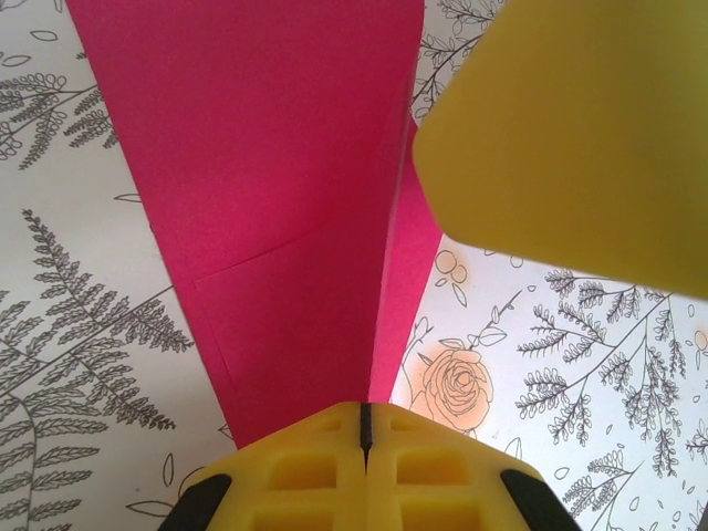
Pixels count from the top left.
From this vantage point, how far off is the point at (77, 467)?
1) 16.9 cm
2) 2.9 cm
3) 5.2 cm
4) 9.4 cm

4

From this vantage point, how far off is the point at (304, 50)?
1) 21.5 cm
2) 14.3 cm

2

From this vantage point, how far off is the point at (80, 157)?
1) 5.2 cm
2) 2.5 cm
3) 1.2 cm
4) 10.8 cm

4

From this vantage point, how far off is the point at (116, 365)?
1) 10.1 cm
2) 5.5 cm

1

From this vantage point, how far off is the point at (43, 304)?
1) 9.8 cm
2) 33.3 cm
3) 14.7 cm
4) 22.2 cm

1

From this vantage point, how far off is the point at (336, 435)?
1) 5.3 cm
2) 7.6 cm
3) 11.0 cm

2

